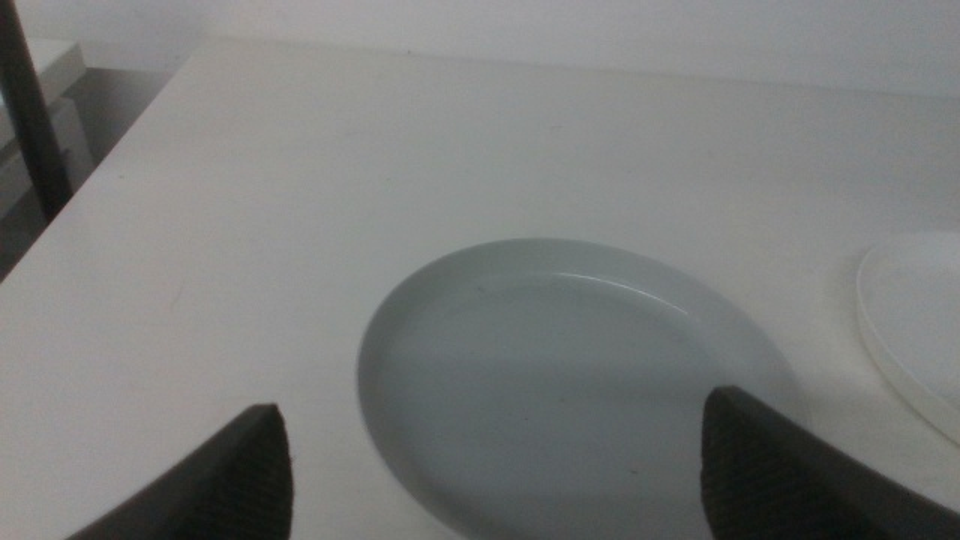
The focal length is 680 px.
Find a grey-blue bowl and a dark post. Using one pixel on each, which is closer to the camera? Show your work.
Grey-blue bowl: at (578, 383), depth ≈ 29.7 cm
Dark post: at (33, 113), depth ≈ 37.5 cm
Depths: 29.7 < 37.5
Closer: grey-blue bowl
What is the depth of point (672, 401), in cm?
29.3
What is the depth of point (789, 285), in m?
0.367
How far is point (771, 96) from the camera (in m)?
0.586
